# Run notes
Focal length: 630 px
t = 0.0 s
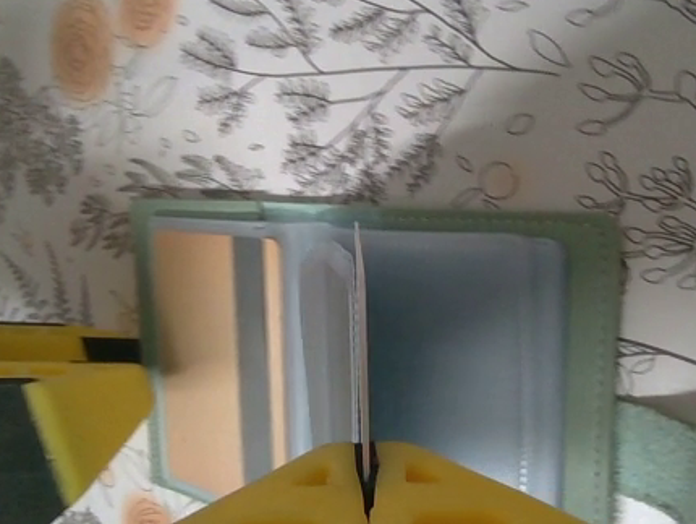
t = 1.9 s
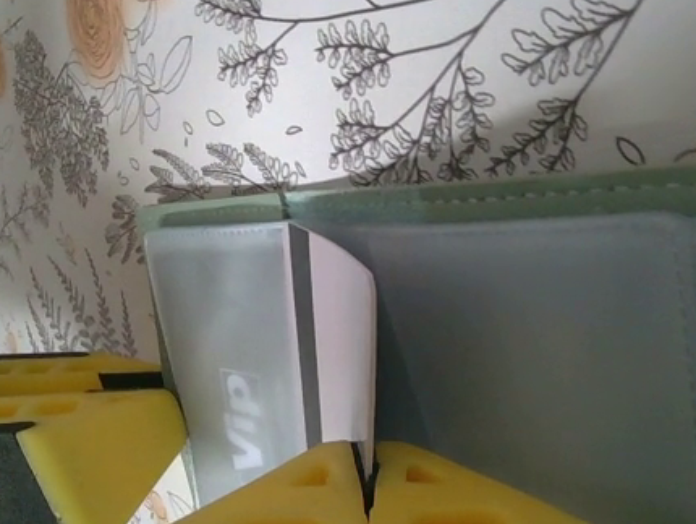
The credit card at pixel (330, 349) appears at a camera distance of 5 inches.
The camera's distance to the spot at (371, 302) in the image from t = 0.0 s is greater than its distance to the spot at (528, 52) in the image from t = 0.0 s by 1 inch.
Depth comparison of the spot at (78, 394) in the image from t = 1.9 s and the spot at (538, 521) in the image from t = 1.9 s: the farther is the spot at (78, 394) in the image from t = 1.9 s.
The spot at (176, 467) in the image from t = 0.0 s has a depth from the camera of 9 inches.
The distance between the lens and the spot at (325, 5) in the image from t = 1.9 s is 4 inches.
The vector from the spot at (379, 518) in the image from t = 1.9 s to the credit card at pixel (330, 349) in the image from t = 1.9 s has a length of 2 inches.
